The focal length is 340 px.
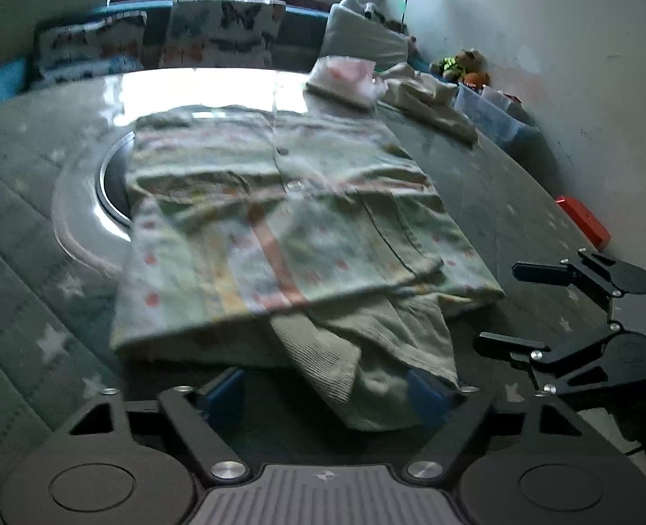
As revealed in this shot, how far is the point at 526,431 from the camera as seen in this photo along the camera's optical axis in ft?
0.205

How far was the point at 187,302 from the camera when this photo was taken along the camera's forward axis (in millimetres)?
178

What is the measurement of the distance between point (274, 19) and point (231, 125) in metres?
1.623

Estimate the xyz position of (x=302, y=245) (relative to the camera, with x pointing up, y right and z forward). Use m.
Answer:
(0.012, -0.014, 0.231)

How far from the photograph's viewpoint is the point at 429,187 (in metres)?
0.363

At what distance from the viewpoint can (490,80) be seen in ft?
5.423

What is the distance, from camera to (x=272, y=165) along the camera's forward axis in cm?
33.1

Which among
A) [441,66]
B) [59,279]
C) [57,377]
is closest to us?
[57,377]

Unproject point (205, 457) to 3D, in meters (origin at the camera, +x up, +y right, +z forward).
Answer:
(-0.041, -0.025, 0.060)

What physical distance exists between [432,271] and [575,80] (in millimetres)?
1807

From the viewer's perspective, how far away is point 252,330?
18.3 cm

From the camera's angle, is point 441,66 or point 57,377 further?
point 441,66

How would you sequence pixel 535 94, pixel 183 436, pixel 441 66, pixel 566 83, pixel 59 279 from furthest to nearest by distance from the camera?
pixel 441 66 > pixel 535 94 > pixel 566 83 > pixel 59 279 > pixel 183 436

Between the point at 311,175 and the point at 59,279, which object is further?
the point at 311,175

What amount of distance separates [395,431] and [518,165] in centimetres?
64.5

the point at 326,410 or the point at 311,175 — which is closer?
the point at 326,410

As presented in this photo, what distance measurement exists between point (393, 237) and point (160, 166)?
22.9 cm

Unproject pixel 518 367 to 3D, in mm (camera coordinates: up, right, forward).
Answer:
(-62, 120, 174)

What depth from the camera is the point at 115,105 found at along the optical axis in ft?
1.201

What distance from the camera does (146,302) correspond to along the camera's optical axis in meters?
0.172

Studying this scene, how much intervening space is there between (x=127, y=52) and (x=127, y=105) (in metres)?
1.414

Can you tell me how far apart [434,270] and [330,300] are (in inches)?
4.03

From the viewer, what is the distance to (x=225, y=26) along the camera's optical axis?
54.81 inches
